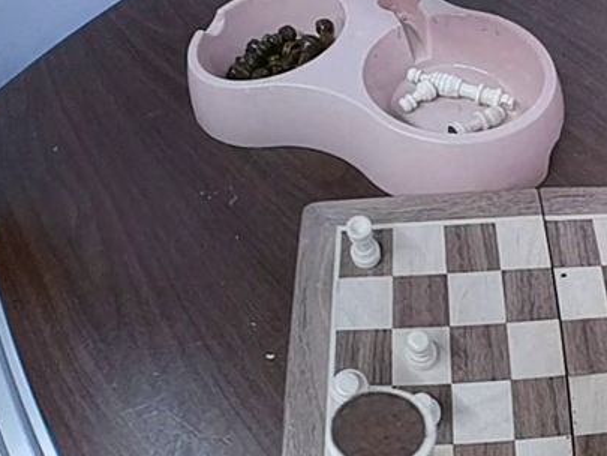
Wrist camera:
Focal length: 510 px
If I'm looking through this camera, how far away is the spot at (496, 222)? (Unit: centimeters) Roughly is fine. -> 27 cm
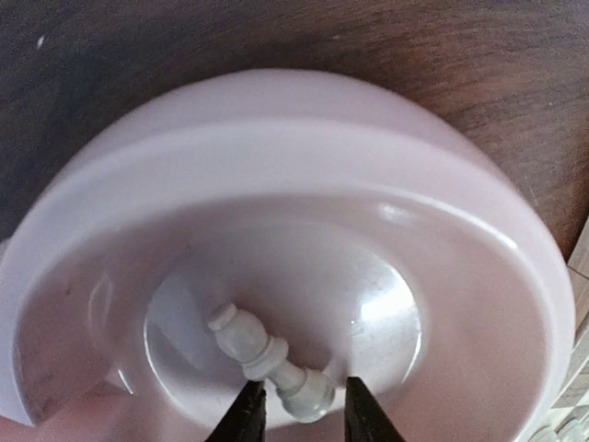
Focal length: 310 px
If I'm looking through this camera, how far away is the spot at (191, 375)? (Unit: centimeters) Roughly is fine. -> 9 cm
